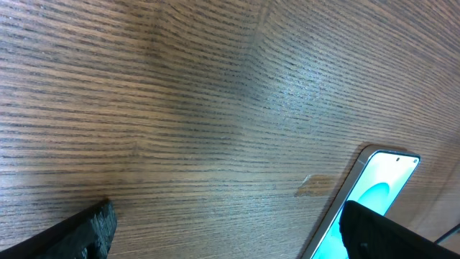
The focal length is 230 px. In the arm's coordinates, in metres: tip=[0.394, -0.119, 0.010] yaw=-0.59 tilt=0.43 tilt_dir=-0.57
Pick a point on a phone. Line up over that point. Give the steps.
Phone: pixel (385, 165)
Going straight down, the gripper lands at: (209, 180)
Gap right in the image ~ 0.130 m
Gap up in the image ~ -0.023 m (measured in the arm's xy plane; from this camera angle, the point appears above the landing spot)
Image right, in the arm's axes = (cos(yaw), sin(yaw)) = (cos(-0.59), sin(-0.59)) = (0.831, -0.556)
Image up, in the arm's axes = (-sin(yaw), cos(yaw)) = (0.556, 0.831)
Move = gap right * image right + gap up * image up = 0.130 * (0.831, -0.556) + (-0.023) * (0.556, 0.831) = (0.095, -0.091) m
Target = tip + move = (0.394, -0.119) + (0.095, -0.091) = (0.489, -0.210) m
Distance to move = sqrt(0.095**2 + (-0.091)**2) = 0.132 m
Lined up already (within 0.02 m)? 0.132 >= 0.02, so no
